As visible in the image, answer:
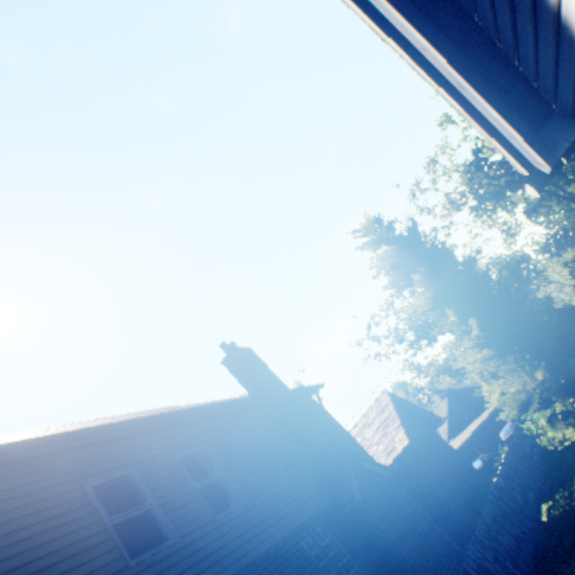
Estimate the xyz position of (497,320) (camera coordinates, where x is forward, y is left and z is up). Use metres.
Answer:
(20.60, -9.98, -1.61)

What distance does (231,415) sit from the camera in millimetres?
11666

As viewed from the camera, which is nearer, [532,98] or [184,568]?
[532,98]

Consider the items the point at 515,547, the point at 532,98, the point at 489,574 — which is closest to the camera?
the point at 532,98

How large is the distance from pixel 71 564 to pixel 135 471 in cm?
204

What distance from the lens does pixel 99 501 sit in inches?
288

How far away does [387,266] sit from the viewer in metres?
23.4

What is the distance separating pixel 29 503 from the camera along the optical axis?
21.9 ft

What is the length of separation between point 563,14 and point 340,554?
1023 cm

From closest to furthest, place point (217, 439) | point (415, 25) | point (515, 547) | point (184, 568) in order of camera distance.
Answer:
1. point (415, 25)
2. point (184, 568)
3. point (515, 547)
4. point (217, 439)

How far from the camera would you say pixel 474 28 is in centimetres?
327

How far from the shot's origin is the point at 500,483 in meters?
10.1

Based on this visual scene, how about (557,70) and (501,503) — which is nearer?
(557,70)

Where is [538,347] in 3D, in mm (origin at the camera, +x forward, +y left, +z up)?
(18800, -10907, -2625)

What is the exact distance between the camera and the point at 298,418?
1234cm

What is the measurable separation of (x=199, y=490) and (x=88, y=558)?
2.55m

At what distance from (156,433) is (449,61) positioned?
879 cm

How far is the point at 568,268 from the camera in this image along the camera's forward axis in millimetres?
31629

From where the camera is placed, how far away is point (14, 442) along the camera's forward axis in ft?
22.6

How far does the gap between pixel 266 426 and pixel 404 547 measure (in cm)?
445

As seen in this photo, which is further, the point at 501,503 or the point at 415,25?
the point at 501,503

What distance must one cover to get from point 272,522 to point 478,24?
9.22 m

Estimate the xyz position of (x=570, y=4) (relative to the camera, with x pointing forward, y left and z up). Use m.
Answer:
(2.45, -1.58, 1.57)
